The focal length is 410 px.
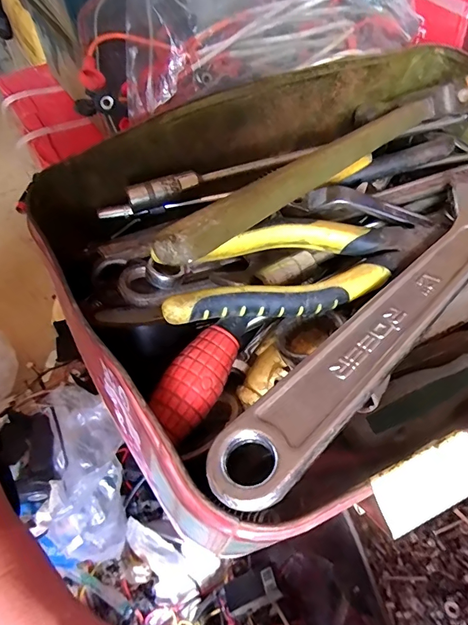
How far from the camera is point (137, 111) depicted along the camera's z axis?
0.951 ft

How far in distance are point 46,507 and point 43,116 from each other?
587 millimetres

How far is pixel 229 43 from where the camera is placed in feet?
1.08

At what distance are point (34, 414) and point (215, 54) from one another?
645 millimetres

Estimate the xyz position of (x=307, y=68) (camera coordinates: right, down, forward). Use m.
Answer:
(0.062, -0.204, 0.329)

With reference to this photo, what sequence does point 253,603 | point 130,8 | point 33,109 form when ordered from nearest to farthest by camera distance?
point 130,8, point 33,109, point 253,603

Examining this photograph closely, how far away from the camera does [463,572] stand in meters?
0.46

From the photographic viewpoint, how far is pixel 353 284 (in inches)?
8.18

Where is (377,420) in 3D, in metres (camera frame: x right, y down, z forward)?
(0.071, 0.052, 0.206)

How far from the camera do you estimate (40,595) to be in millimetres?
218

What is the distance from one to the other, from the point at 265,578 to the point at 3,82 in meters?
0.68

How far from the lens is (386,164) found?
29.3 centimetres

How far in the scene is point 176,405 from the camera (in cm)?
19.3

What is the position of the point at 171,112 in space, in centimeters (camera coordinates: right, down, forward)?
(-4.5, -14.7, 29.1)

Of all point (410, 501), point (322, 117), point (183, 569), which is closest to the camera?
point (410, 501)

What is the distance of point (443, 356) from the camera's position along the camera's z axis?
24.9 cm

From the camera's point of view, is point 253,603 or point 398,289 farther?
point 253,603

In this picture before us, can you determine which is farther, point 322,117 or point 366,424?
point 322,117

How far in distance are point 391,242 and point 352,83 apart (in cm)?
22.3

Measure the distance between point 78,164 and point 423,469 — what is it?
0.844 ft

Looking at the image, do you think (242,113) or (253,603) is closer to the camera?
(242,113)

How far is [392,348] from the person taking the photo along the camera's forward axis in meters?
0.18

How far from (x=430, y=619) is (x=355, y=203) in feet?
1.43
